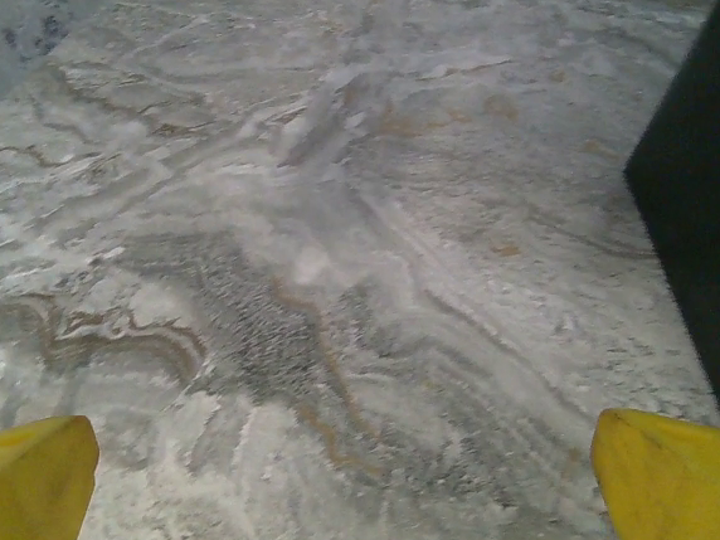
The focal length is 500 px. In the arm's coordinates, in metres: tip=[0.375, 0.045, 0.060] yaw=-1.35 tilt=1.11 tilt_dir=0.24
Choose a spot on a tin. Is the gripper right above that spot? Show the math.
Tin: pixel (692, 204)
Going straight down, the gripper lands at: (349, 493)
Offset right in the picture ≈ 0.102 m
Offset up in the picture ≈ 0.069 m
Picture right, in the arm's axes = (cos(yaw), sin(yaw)) = (cos(-1.35), sin(-1.35)) = (0.219, -0.976)
Picture up, in the arm's axes = (-sin(yaw), cos(yaw)) = (0.976, 0.219)
Move = offset right · picture right + offset up · picture up = 0.102 · (0.219, -0.976) + 0.069 · (0.976, 0.219) = (0.090, -0.084) m
Target = tip + move = (0.375, 0.045) + (0.090, -0.084) = (0.465, -0.039) m
Length of the move = √(0.090² + (-0.084)²) = 0.123 m
Lined up (within 0.02 m)? 0.123 ≥ 0.02, so no
